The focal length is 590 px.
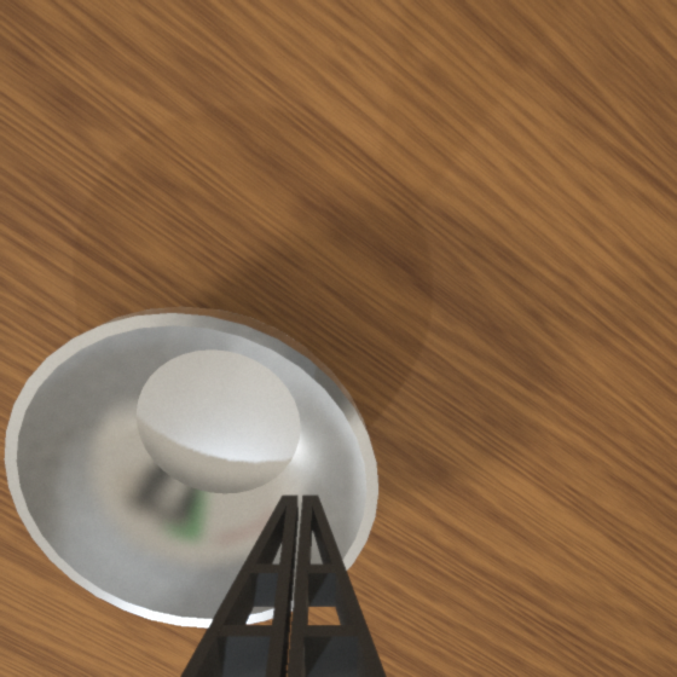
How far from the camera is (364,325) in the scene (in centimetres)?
17.1

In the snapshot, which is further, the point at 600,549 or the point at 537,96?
the point at 600,549

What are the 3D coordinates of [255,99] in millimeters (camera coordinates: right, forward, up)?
(-21, 148, 60)

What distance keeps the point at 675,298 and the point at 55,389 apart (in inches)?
6.71

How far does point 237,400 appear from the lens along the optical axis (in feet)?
0.577

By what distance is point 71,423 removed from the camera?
164mm

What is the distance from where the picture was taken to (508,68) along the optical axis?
0.145m

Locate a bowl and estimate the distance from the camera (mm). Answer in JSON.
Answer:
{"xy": [183, 456], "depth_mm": 184}

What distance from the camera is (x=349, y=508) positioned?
0.163 meters

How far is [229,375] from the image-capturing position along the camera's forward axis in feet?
0.567

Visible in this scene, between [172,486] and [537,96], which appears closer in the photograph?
[537,96]

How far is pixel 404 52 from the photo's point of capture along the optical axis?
0.472ft

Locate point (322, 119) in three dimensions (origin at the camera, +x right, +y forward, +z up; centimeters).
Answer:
(-0.4, 15.0, 5.6)

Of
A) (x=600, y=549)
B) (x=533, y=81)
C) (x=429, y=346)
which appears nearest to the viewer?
(x=533, y=81)

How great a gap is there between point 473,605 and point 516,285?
11.8 cm

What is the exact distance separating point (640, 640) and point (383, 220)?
0.593ft

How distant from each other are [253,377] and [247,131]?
0.069 m

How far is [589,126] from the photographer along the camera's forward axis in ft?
0.489
